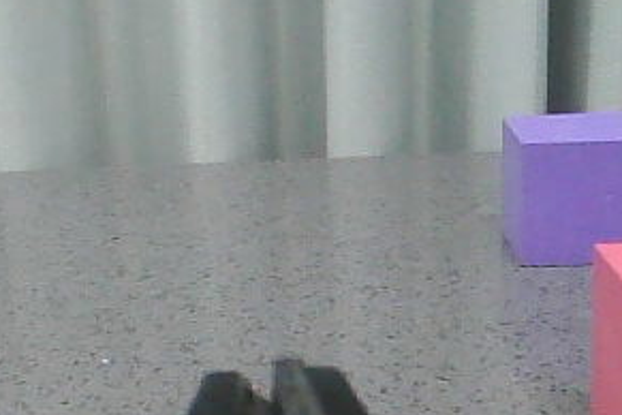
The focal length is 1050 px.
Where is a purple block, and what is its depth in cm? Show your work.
Location: (580, 172)
Opposite edges: (580, 114), (580, 264)
Apparent span = 264 - 114 = 150 px
Physical span ≈ 7.3 cm
Depth = focal length * physical span / apparent span = 1050 * 7.3 / 150 = 51.1 cm
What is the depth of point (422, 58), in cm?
71.8
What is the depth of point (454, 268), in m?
0.495
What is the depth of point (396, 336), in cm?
42.1
